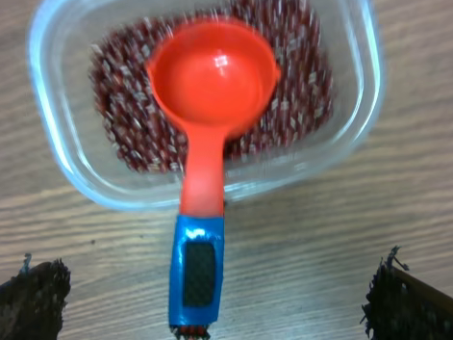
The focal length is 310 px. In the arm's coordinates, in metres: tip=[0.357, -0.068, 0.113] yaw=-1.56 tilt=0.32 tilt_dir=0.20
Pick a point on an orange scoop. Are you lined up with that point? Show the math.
Orange scoop: pixel (213, 68)
Going straight down, the gripper lands at: (228, 234)
Offset right in the image ~ -0.012 m
Offset up in the image ~ 0.078 m
Image right, in the arm's axes = (cos(yaw), sin(yaw)) = (cos(-1.56), sin(-1.56)) = (0.011, -1.000)
Image up, in the arm's axes = (-sin(yaw), cos(yaw)) = (1.000, 0.011)
Move = offset right * image right + offset up * image up = -0.012 * (0.011, -1.000) + 0.078 * (1.000, 0.011) = (0.078, 0.013) m
Goal = tip + move = (0.357, -0.068) + (0.078, 0.013) = (0.435, -0.055) m
Length of the move = sqrt(0.078**2 + 0.013**2) = 0.079 m
Lined up (within 0.02 m)? 0.079 >= 0.02, so no
